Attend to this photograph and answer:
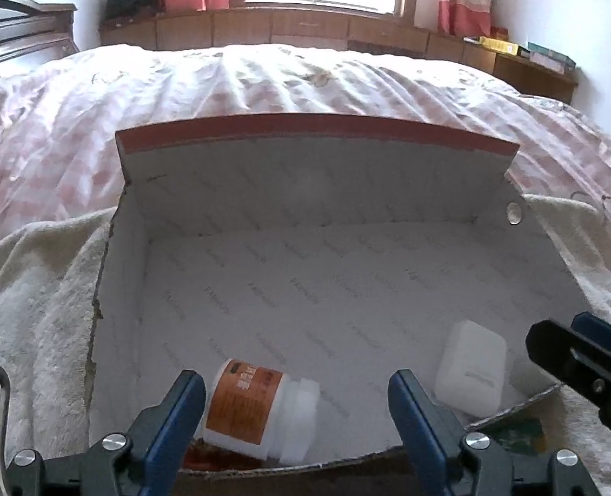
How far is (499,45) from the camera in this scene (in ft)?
5.86

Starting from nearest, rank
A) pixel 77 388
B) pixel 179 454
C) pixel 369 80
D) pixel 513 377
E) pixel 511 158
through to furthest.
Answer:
pixel 179 454, pixel 77 388, pixel 513 377, pixel 511 158, pixel 369 80

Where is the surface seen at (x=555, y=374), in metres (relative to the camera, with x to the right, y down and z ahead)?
(0.097, 0.045, 0.095)

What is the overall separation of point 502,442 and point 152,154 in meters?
0.26

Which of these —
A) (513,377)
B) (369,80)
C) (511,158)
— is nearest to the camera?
(513,377)

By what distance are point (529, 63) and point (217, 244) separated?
8.033 ft

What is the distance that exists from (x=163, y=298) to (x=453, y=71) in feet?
4.51

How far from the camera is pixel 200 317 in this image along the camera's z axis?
184mm

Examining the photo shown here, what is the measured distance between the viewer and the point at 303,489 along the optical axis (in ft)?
0.41

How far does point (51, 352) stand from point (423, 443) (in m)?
0.21

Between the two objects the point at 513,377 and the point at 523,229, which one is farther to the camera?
the point at 523,229

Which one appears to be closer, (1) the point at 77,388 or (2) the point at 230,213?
(1) the point at 77,388

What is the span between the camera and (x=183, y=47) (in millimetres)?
1827

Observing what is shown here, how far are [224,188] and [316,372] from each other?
12.5cm

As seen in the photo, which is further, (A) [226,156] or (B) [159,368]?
(A) [226,156]

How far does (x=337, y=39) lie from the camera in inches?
77.55

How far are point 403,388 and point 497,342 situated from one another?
111 mm

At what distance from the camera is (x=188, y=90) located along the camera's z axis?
0.42 metres

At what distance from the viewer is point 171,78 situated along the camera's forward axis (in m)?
0.46

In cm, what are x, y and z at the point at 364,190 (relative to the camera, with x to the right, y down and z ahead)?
(4.1, -4.0, 22.9)

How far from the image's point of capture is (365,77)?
48.0 centimetres

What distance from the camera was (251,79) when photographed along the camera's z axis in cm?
42.1

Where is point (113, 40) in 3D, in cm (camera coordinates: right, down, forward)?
(-125.9, -145.9, 164.9)
